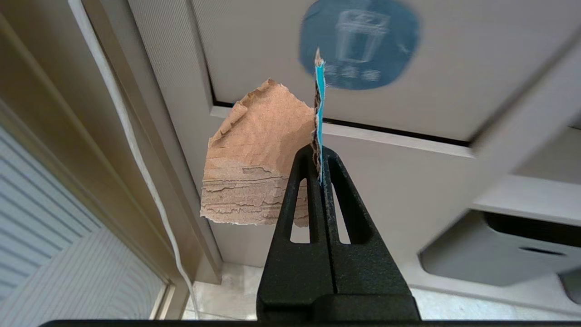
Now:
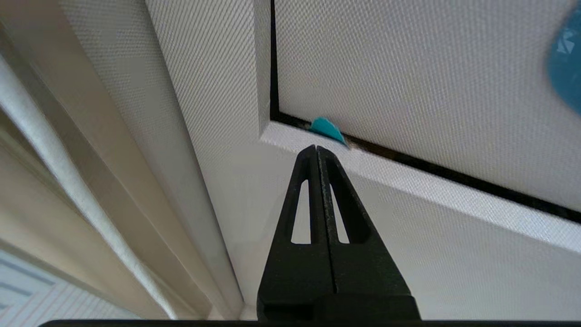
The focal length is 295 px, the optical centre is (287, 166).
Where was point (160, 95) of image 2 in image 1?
[163, 103]
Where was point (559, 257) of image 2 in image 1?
[356, 147]
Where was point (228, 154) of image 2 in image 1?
[200, 129]
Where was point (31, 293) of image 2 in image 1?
[94, 236]
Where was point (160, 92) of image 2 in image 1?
[163, 102]
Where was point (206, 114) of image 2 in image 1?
[187, 109]
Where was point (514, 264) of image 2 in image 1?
[345, 156]
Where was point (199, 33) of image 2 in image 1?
[182, 75]
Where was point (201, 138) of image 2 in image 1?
[185, 122]
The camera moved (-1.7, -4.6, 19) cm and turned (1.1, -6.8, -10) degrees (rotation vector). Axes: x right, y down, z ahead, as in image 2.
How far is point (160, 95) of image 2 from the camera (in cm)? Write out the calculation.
In image 1: (163, 103)
Lens distortion: small
With the camera's turn undone = (163, 103) rotated by (-1.1, 6.8, 10) degrees = (214, 95)
Shift in x = 214 - 160 = 54 px
Pixels from centre = 214 - 287 = -73 px
Depth = (focal length * move right - pixels from centre * move ahead) / shift = (295 * (-1.7) - (-73) * 19) / 54 = (-501.5 - (-1387)) / 54 = 885.5 / 54 = 16.4 cm
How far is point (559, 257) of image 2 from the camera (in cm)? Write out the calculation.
In image 1: (356, 147)
Lens distortion: too large to triangulate
Depth by eye ~ 15.0 cm
